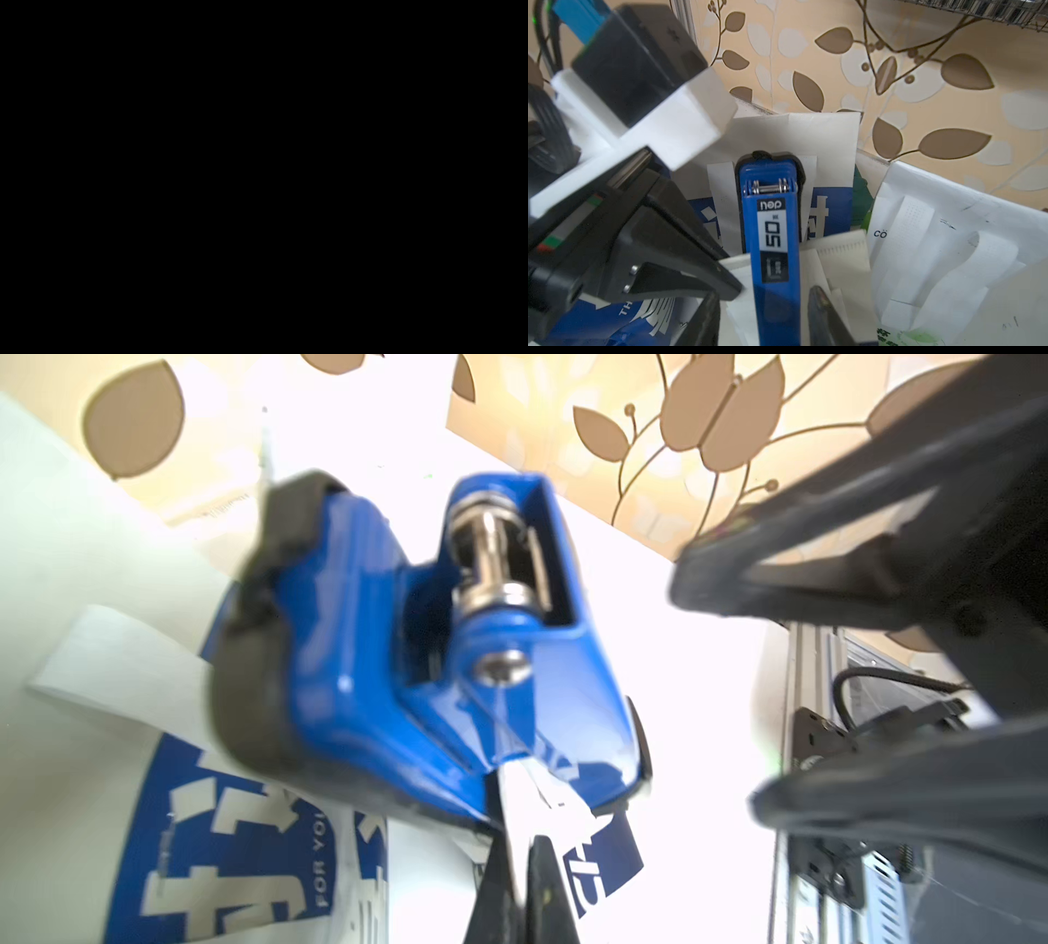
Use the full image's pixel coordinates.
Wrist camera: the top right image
how much left or right till im lined up with the blue stapler near [775, 242]
I need it in centimeters. Right: 0.6 centimetres.
depth of the blue stapler near [775, 242]
I need it in centimeters. 10.3 centimetres.
In the picture from the camera on the wrist, what's the up/down difference between the blue stapler near [775, 242] and the gripper's direction line (centimeters)? Up: 1.6 centimetres.
